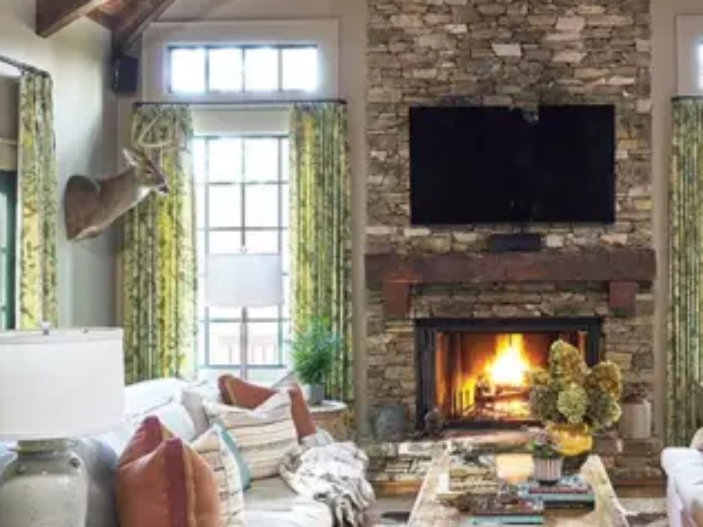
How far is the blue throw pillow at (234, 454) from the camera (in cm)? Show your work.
Endpoints: (220, 425), (247, 489)
Physical size: about 31.4 cm
Size in pixels = sqrt((247 - 220)^2 + (489 - 425)^2) = 69 px
Focal length: about 1290 px
Depth = focal length * physical size / size in pixels = 1290 * 31.4 / 69 = 587.0 cm
